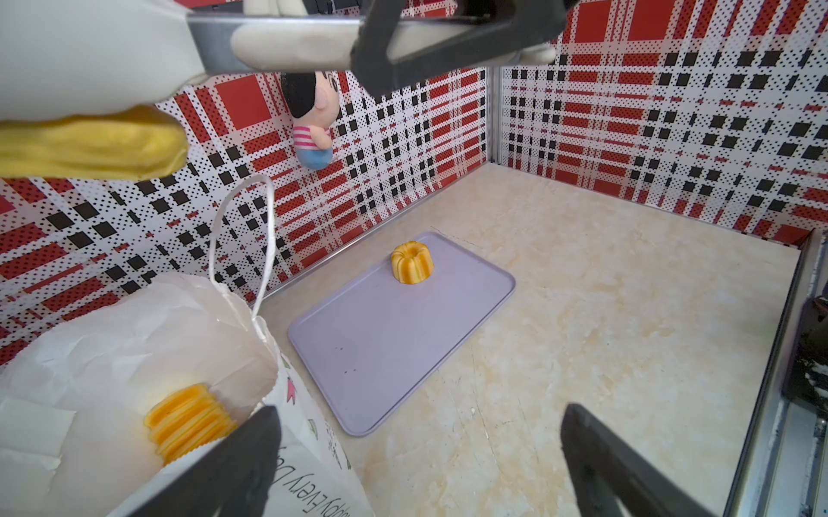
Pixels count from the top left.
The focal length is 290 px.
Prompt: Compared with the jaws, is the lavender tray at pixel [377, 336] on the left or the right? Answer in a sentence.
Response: To grasp the lavender tray at pixel [377, 336], the jaws have to slide left.

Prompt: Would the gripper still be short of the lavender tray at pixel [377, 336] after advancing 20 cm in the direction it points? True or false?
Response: true

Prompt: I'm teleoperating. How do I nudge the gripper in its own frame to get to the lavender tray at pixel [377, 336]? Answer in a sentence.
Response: In the tool frame, the offset from the fingertips to the lavender tray at pixel [377, 336] is 7.1 cm to the left, 26.3 cm down and 33.5 cm forward.

